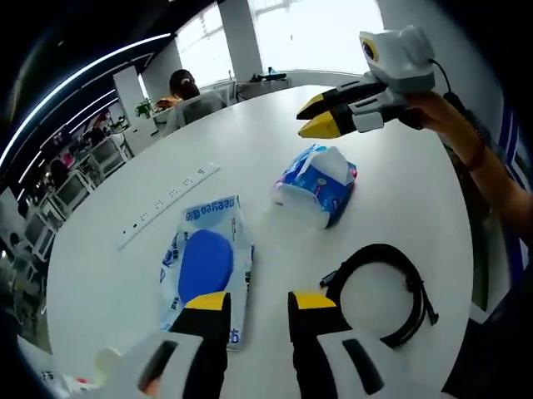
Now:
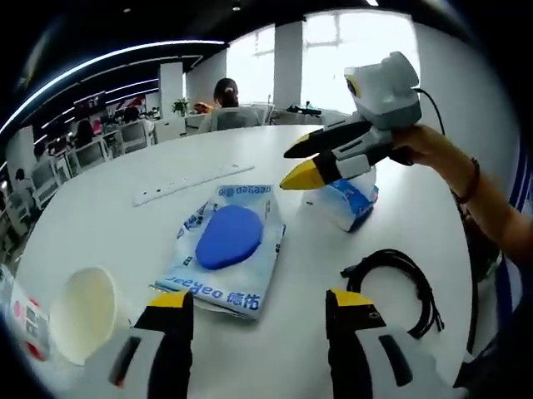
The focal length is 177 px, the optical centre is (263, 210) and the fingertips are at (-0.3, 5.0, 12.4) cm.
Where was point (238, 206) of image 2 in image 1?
[206, 230]
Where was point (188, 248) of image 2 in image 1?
[172, 289]
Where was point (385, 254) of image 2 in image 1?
[369, 250]
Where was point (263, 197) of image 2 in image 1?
[228, 213]
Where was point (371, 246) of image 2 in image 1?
[352, 243]
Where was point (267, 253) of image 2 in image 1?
[239, 284]
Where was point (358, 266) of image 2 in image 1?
[338, 271]
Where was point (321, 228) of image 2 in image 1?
[294, 231]
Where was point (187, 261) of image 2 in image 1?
[175, 303]
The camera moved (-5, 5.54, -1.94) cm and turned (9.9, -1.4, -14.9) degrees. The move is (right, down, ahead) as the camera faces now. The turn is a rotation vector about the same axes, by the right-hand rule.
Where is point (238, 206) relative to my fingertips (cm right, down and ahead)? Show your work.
Match in image 1: (206, 230)
Lens distortion: small
Without the rotation = (206, 230) rotated by (-9.9, 1.4, 14.9) degrees = (202, 246)
Disparity in y = 246 − 206 = 40 px
Pixels from centre = 246 − 210 = 36 px
Depth = (focal length × move down − pixels from centre × move ahead) / disparity = (177 × 5.54 − 36 × (-1.94)) / 40 = (980.58 − (-69.84)) / 40 = 1050.42 / 40 = 26.3 cm
Right of the camera = (x − centre x) × depth / focal length = (238 − 263) × 26.3 / 177 = -3.7 cm
Down from the camera = (y − centre y) × depth / focal length = (206 − 210) × 26.3 / 177 = -0.6 cm
Offset = (right, down, depth) − fingertips = (-3.7, -0.6, 26.3) − (-0.3, 5.0, 12.4) = (-3.4, -5.6, 13.9) cm
Between the fingers? no
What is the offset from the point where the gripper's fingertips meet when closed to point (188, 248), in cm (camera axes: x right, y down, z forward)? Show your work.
Match in image 1: (172, 289)
Lens distortion: too large to triangulate
Estimated depth ≈ 19.3 cm
Right of the camera ≈ -8.9 cm
Down from the camera ≈ 4.5 cm
Offset = (right, down, depth) − fingertips = (-8.9, 4.5, 19.3) − (-0.3, 5.0, 12.4) = (-8.6, -0.5, 6.9) cm
Between the fingers? no
